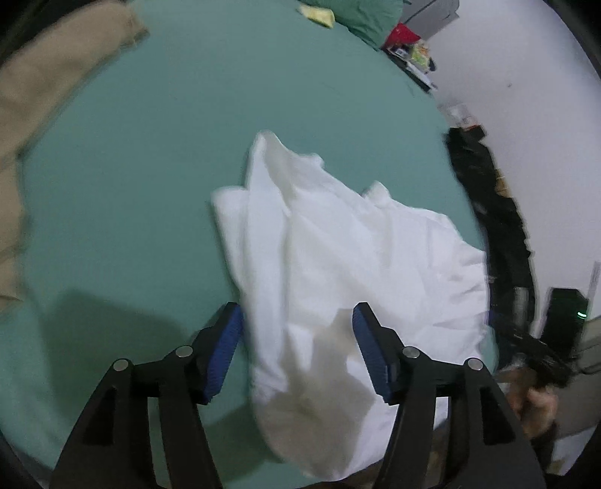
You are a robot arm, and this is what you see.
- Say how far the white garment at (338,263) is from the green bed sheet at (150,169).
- 13.9 centimeters
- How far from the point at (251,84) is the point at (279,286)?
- 20.4 centimeters
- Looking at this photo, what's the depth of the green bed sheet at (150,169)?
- 12.1 centimeters
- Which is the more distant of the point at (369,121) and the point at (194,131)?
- the point at (369,121)
